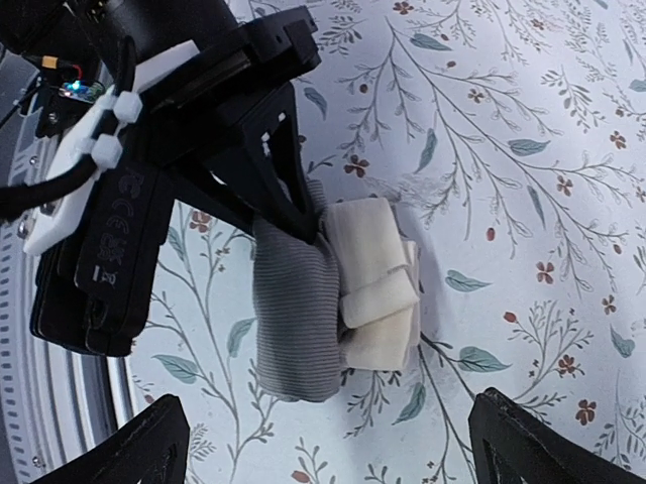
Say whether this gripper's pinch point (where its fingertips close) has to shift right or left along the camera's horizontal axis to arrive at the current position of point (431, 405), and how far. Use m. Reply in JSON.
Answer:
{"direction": "right", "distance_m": 0.056}

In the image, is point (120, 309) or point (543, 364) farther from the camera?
point (543, 364)

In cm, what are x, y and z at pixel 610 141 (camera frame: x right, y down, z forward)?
(21.6, -7.4, 19.1)

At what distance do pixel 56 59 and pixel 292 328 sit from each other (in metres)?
0.350

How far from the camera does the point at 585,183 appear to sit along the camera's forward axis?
0.609 ft

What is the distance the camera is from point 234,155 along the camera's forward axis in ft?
0.385

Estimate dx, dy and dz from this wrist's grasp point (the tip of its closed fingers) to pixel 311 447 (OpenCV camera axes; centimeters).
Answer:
(-0.9, 6.2, 7.3)

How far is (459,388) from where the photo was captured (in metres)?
0.165

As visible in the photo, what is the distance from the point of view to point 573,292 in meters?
0.169

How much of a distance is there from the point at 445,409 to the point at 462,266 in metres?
0.081

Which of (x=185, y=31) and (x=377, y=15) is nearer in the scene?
(x=185, y=31)

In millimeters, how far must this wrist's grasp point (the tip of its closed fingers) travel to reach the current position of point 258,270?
77

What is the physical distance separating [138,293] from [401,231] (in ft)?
0.494

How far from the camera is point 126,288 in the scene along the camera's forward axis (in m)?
0.068

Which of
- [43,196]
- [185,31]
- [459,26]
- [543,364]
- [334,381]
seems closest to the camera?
[43,196]

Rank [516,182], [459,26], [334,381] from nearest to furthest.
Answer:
[334,381], [516,182], [459,26]

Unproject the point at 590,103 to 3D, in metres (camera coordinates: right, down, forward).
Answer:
(0.211, -0.108, 0.201)

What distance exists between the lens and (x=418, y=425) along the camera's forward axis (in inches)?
6.42

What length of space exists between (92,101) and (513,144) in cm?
34.8

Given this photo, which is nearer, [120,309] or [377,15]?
[120,309]

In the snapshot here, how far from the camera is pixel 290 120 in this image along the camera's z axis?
153mm

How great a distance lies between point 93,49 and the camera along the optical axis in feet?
0.860

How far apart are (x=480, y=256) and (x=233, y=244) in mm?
146

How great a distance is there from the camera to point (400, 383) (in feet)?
0.560

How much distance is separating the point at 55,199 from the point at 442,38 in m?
0.274

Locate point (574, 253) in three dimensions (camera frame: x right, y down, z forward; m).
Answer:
(0.156, 0.009, 0.175)

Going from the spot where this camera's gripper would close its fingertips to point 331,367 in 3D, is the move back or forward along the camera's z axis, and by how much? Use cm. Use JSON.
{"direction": "forward", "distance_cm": 4.7}
